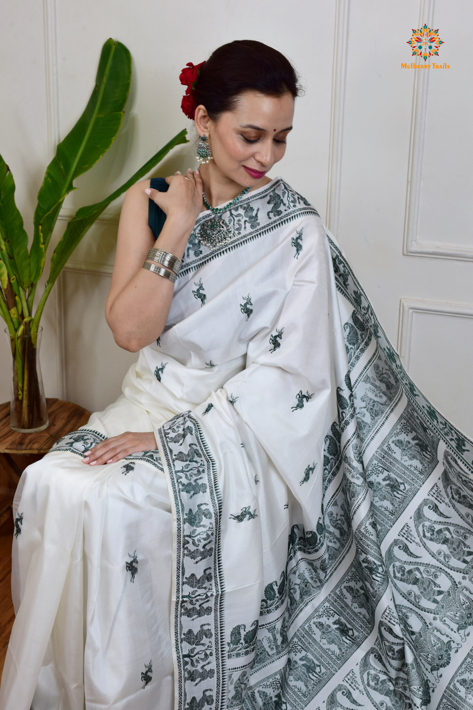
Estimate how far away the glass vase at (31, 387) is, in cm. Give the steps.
Endpoints: (24, 336), (29, 432)
Real size ≈ 34.8 cm
Apparent size = √((29 − 24)² + (432 − 336)²) = 96 px
Focal length ≈ 610 px
Distance from the camera = focal length × real size / apparent size = 610 × 34.8 / 96 = 221.1 cm
